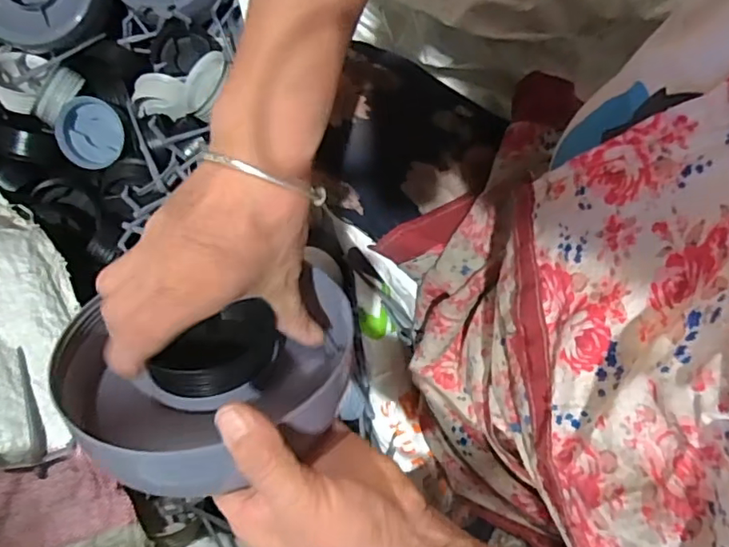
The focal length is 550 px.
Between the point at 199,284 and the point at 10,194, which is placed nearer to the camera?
the point at 199,284

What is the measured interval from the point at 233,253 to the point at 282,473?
0.337 ft

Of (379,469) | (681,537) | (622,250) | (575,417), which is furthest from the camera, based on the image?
(379,469)

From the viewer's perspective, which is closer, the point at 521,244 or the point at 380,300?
the point at 521,244

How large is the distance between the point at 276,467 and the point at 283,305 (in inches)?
3.84

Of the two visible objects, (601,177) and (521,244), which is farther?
(521,244)

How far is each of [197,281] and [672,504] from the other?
0.699 ft

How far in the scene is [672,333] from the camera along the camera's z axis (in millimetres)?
195

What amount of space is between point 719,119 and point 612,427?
0.12m

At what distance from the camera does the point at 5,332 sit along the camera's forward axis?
1.613 ft

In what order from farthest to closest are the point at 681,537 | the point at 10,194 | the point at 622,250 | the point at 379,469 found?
the point at 10,194
the point at 379,469
the point at 622,250
the point at 681,537

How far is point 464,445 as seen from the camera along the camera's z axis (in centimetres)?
41.9

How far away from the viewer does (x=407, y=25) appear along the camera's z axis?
2.119ft

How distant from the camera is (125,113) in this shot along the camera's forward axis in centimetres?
60.7

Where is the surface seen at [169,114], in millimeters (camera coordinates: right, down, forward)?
(-223, -181, 627)

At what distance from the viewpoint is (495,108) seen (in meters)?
0.74

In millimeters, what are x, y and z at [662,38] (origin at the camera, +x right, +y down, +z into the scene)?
(127, -100, 234)

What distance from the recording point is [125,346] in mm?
256

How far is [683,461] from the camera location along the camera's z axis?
0.633ft

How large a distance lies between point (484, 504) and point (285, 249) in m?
0.26

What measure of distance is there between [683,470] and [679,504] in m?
0.01

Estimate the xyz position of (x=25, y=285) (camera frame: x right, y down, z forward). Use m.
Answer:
(-0.310, 0.011, 0.502)

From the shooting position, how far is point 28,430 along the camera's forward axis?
0.49 metres
